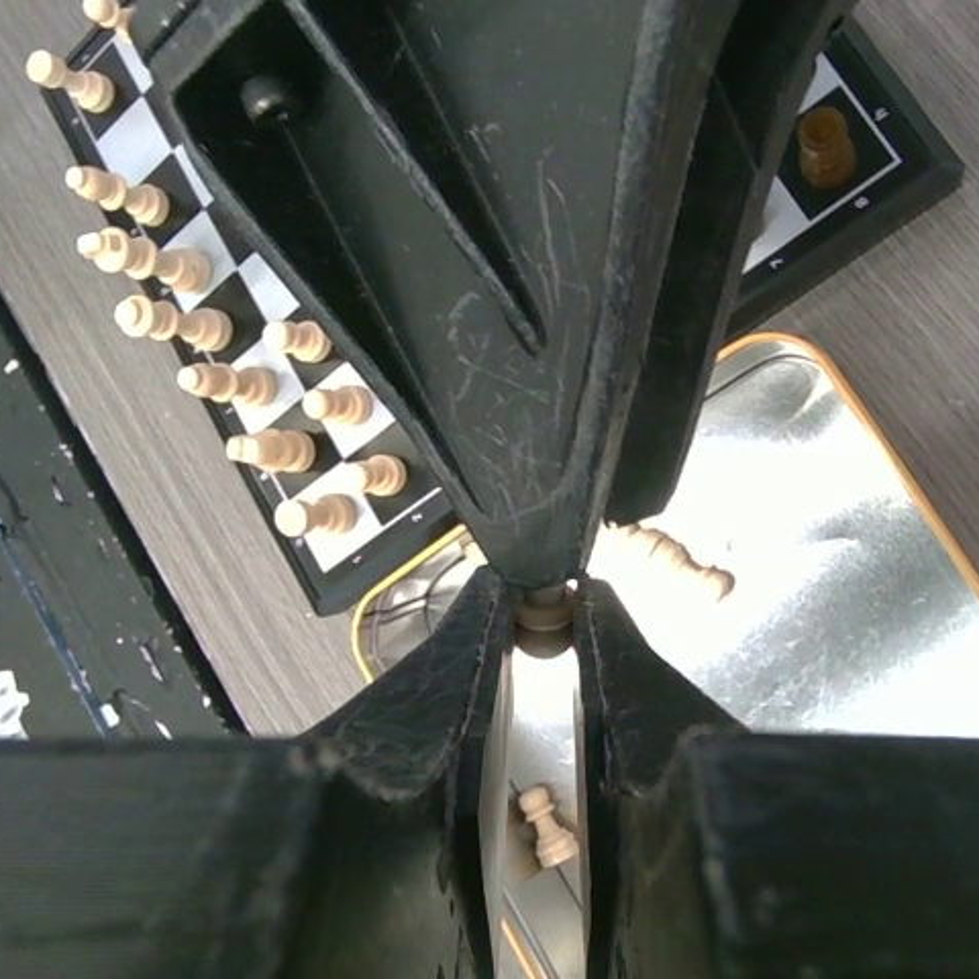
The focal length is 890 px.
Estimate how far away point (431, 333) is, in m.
0.120
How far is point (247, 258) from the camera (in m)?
0.363
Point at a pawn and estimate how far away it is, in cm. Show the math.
Pixel: (331, 514)
Edge pixels: (274, 519), (355, 512)
Apparent size = √((355 - 274)² + (519 - 512)²) = 81 px
True size ≈ 3.2 cm
Distance from the camera = focal length · true size / apparent size = 890 · 3.2 / 81 = 35.2 cm
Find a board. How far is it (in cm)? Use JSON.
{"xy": [825, 225], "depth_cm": 28.5}
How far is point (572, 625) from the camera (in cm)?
13.5
